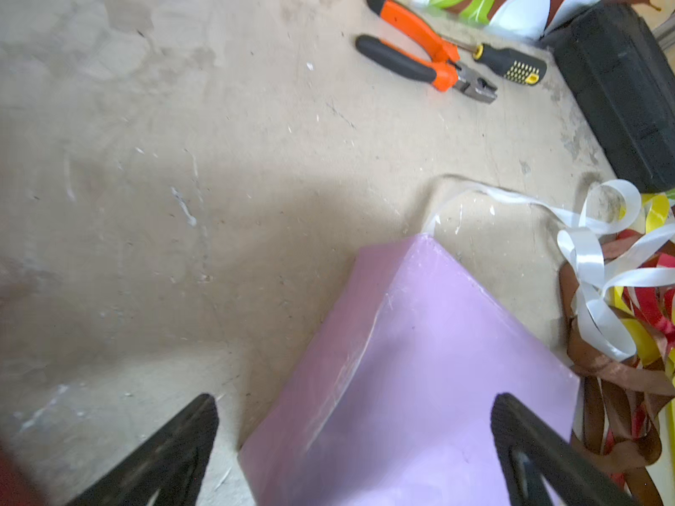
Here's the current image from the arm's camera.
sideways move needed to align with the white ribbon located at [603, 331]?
right by 0.248 m
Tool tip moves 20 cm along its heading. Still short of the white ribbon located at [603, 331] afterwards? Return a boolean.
false
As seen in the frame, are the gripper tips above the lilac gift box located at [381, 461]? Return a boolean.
true
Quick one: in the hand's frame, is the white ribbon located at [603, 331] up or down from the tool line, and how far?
down by 0.109 m
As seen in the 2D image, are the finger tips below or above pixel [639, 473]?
above
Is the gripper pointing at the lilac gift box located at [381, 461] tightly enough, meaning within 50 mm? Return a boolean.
true
